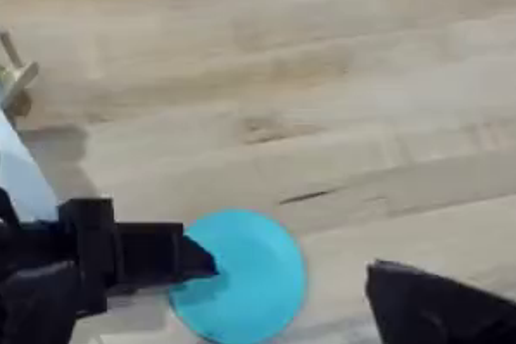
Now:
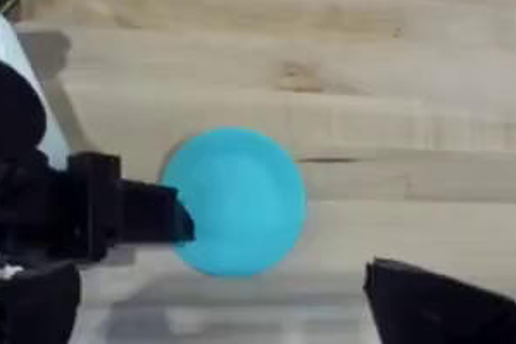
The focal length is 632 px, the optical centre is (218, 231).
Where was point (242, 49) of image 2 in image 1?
[204, 117]
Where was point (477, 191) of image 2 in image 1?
[456, 193]
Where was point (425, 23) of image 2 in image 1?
[367, 56]
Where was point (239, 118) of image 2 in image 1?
[214, 178]
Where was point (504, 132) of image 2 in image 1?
[468, 134]
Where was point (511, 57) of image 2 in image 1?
[456, 67]
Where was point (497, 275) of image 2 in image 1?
[498, 268]
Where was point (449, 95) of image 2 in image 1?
[406, 113]
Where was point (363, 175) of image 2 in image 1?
[342, 203]
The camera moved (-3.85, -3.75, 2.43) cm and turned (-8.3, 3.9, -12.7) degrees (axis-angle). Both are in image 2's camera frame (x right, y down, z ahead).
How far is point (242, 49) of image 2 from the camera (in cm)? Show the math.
Same point in image 1: (204, 117)
Lens distortion: small
Without the rotation = (204, 117) rotated by (8.3, -3.9, 12.7) degrees = (197, 14)
Disparity in x = 197 - 242 = -45 px
Pixels from centre = 197 - 218 = -21 px
Depth = (focal length * move right - pixels from centre * move ahead) / disparity = (632 * (-3.85) - (-21) * 2.43) / (-45) = (-2433.2 - (-51.03)) / (-45) = -2382.17 / (-45) = 52.9 cm
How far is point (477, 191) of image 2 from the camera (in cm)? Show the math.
Same point in image 1: (456, 193)
Lens distortion: small
Without the rotation = (456, 193) rotated by (8.3, -3.9, 12.7) degrees = (424, 151)
Disparity in x = 424 - 477 = -53 px
Pixels from centre = 424 - 218 = 206 px
Depth = (focal length * move right - pixels from centre * move ahead) / disparity = (632 * (-3.85) - 206 * 2.43) / (-53) = (-2433.2 - 500.58) / (-53) = -2933.78 / (-53) = 55.4 cm
